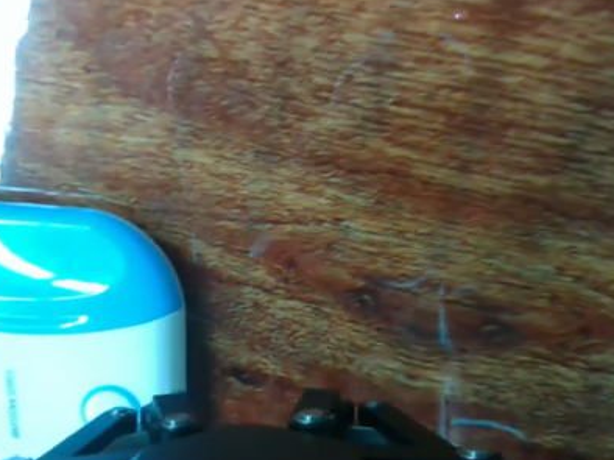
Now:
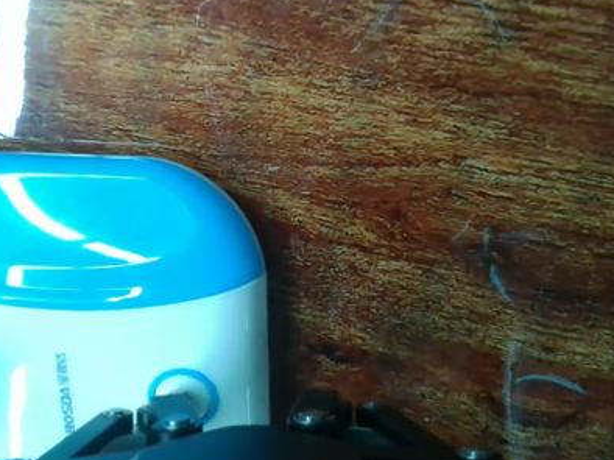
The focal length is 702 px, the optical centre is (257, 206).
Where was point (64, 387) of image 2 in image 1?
[12, 398]
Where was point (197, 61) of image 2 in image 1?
[132, 134]
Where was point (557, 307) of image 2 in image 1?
[416, 342]
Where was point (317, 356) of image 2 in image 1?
[227, 378]
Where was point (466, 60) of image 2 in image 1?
[341, 144]
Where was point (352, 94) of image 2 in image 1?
[255, 165]
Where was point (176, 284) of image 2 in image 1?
[108, 315]
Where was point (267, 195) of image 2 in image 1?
[187, 244]
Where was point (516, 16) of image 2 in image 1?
[378, 113]
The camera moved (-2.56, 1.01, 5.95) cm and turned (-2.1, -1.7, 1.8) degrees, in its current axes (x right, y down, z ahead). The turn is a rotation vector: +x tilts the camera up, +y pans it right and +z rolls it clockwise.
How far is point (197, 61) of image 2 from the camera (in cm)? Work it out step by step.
Same point in image 1: (132, 134)
Lens distortion: small
Without the rotation = (132, 134) rotated by (2.1, 1.7, -1.8) degrees = (150, 112)
Parallax in y = 112 - 61 = 51 px
Pixels from centre = 112 - 206 = -94 px
Depth = (focal length * move down - pixels from centre * move ahead) / parallax = (702 * 1.01 - (-94) * 5.95) / 51 = (709.02 - (-559.3)) / 51 = 1268.32 / 51 = 24.9 cm
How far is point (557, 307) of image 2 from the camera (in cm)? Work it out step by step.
Same point in image 1: (416, 342)
Lens distortion: small
Without the rotation = (416, 342) rotated by (2.1, 1.7, -1.8) degrees = (441, 311)
Parallax in x = 441 - 557 = -116 px
Pixels from centre = 441 - 257 = 184 px
Depth = (focal length * move right - pixels from centre * move ahead) / parallax = (702 * (-2.56) - 184 * 5.95) / (-116) = (-1797.12 - 1094.8) / (-116) = -2891.92 / (-116) = 24.9 cm
